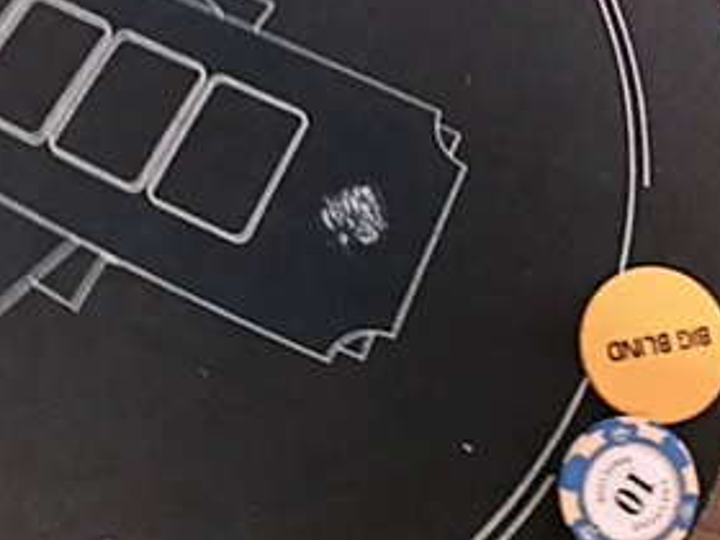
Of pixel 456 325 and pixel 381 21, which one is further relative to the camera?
pixel 381 21

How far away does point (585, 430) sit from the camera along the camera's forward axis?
24.4 centimetres

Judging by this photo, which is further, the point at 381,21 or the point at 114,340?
the point at 381,21

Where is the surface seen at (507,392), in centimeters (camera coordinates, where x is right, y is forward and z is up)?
(4.1, 24.6, -3.5)

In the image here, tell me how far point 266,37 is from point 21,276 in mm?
107

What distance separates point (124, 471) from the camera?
22.9 centimetres

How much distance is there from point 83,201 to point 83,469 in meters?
0.077

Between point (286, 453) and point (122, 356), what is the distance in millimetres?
52

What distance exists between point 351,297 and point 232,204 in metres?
0.044

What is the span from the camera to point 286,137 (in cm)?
26.2

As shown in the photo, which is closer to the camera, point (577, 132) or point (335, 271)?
point (335, 271)

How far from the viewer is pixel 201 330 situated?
0.797 feet

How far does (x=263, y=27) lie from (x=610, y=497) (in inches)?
6.98

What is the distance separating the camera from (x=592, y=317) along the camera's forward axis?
250 millimetres

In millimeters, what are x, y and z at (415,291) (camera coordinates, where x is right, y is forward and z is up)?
(16, 252, -6)

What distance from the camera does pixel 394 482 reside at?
23.5 centimetres

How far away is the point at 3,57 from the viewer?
0.855ft

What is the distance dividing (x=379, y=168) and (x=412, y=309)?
0.045m

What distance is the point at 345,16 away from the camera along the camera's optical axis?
27.7 cm

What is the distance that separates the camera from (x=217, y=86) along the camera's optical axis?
265 mm

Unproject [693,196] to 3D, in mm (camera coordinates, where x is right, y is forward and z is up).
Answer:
(108, 270, 23)
